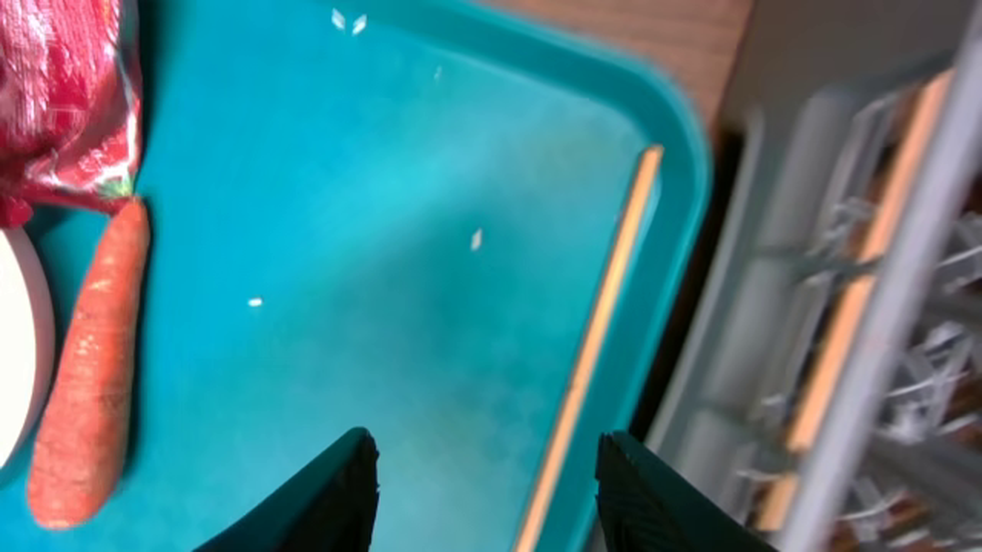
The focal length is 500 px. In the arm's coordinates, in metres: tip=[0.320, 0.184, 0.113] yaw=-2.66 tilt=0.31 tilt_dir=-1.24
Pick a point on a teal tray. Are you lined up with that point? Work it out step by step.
Teal tray: at (390, 163)
Going straight down, the gripper lands at: (474, 324)
Gap right in the image ≈ -0.034 m
Gap up in the image ≈ 0.066 m
Image right, in the arm's axes = (cos(yaw), sin(yaw)) = (cos(-2.66), sin(-2.66)) = (-0.886, -0.463)
Image up, in the arm's axes = (-sin(yaw), cos(yaw)) = (0.463, -0.886)
Move = gap right × image right + gap up × image up = -0.034 × (-0.886, -0.463) + 0.066 × (0.463, -0.886) = (0.061, -0.043) m
Goal = tip + move = (0.320, 0.184) + (0.061, -0.043) = (0.381, 0.141) m
Distance to move = √(0.061² + (-0.043)²) = 0.075 m
Lined up (within 0.02 m)? 0.075 ≥ 0.02, so no
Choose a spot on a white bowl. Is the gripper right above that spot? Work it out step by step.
White bowl: at (25, 298)
Going straight down, the gripper lands at: (474, 324)
Gap right in the image ≈ -0.167 m
Gap up in the image ≈ 0.014 m
Image right, in the arm's axes = (cos(yaw), sin(yaw)) = (cos(-2.66), sin(-2.66)) = (-0.886, -0.463)
Image up, in the arm's axes = (-sin(yaw), cos(yaw)) = (0.463, -0.886)
Move = gap right × image right + gap up × image up = -0.167 × (-0.886, -0.463) + 0.014 × (0.463, -0.886) = (0.154, 0.065) m
Goal = tip + move = (0.320, 0.184) + (0.154, 0.065) = (0.474, 0.249) m
Distance to move = √(0.154² + 0.065²) = 0.167 m
Lined up (within 0.02 m)? 0.167 ≥ 0.02, so no
